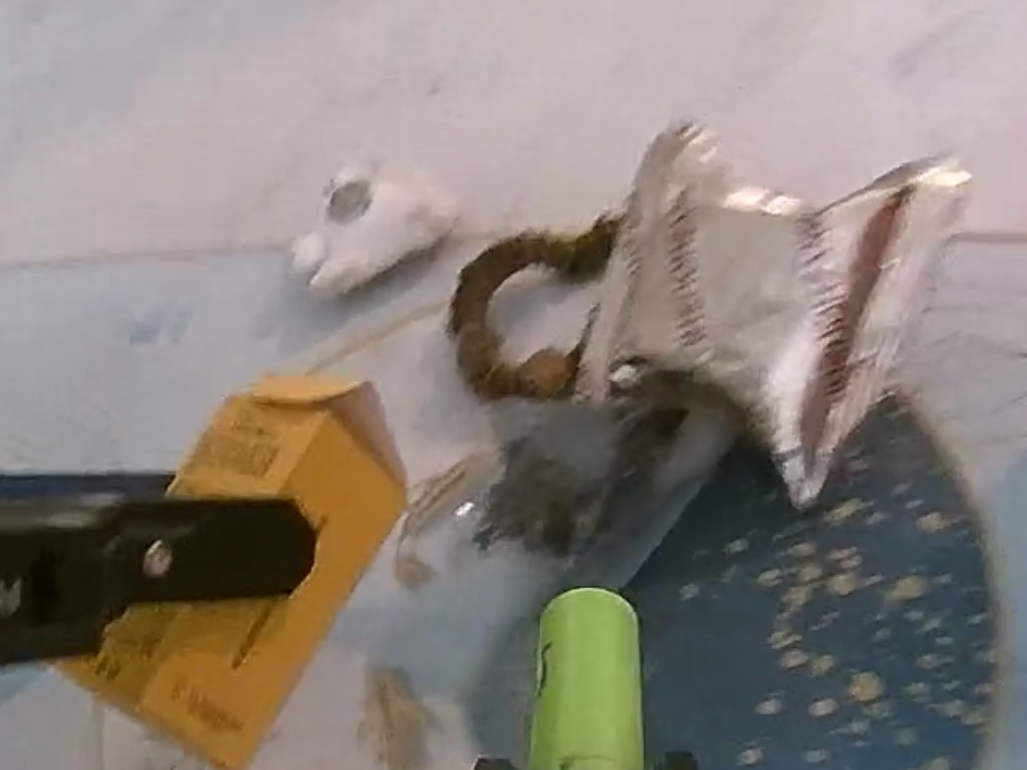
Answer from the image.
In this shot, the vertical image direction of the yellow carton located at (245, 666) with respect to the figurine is down.
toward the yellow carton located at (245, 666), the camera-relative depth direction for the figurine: closer
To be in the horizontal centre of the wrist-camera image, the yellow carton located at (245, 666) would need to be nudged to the right.
